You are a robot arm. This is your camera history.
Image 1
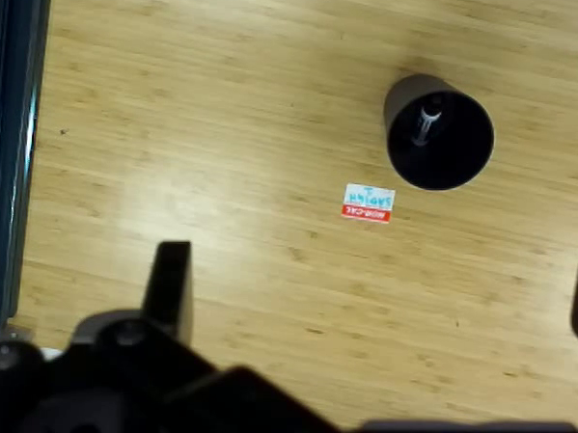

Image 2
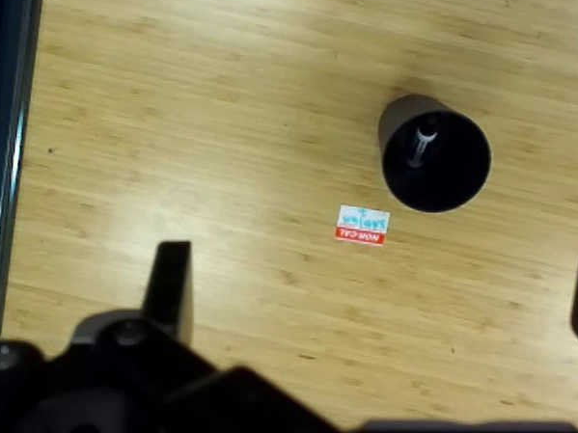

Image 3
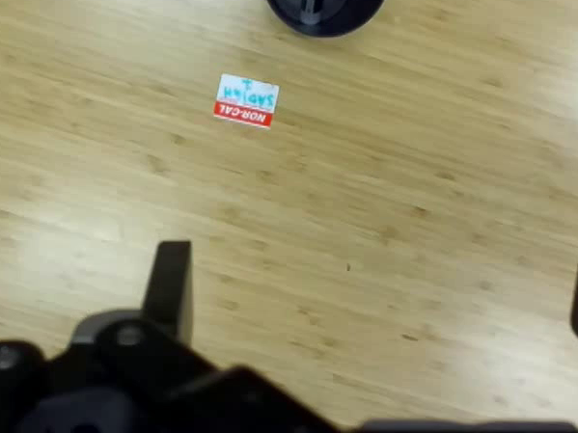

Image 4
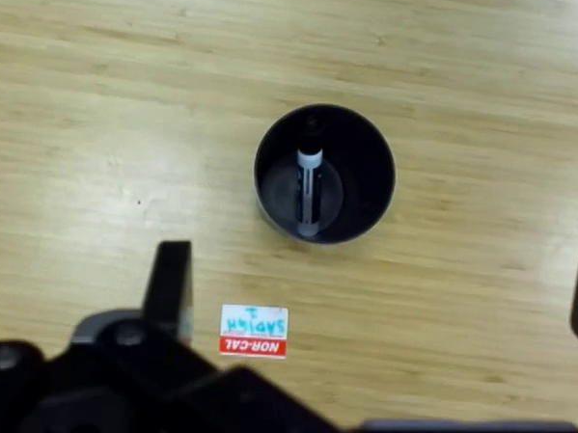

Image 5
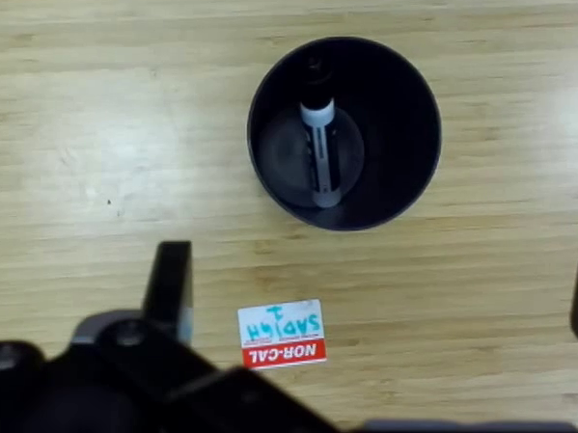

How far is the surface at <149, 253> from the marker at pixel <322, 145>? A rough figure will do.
about 14 centimetres
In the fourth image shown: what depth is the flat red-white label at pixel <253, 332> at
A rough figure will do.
about 55 centimetres
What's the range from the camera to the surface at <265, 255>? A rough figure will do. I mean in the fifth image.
about 44 centimetres
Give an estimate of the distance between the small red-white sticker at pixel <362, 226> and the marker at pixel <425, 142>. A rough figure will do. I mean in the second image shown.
about 13 centimetres
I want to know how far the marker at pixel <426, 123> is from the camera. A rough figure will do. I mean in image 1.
about 69 centimetres
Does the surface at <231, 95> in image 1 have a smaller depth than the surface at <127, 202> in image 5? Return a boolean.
false
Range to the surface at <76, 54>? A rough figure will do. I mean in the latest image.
about 43 centimetres
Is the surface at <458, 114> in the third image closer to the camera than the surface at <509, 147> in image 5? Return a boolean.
false
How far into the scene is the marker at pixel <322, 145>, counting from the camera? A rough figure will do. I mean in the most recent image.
about 37 centimetres
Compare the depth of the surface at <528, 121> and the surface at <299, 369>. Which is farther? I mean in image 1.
the surface at <299, 369>
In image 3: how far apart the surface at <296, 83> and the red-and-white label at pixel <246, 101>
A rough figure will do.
about 5 centimetres
